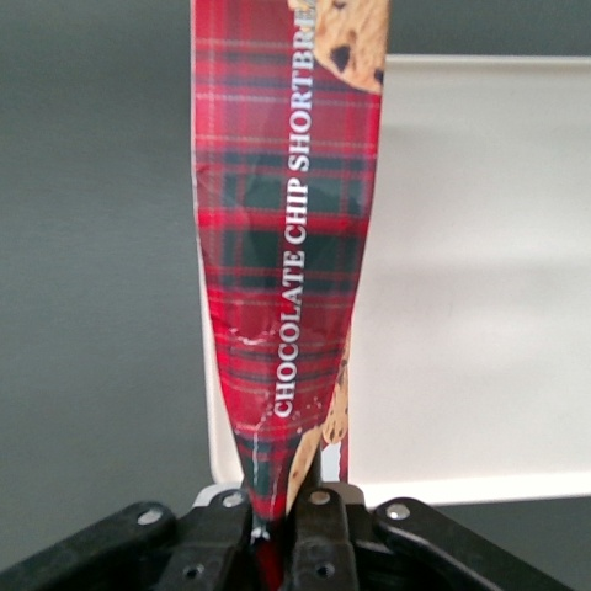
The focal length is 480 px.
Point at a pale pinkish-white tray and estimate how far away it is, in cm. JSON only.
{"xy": [536, 272], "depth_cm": 29.2}
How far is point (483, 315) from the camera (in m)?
0.294
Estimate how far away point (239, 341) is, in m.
0.101
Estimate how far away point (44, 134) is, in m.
0.273
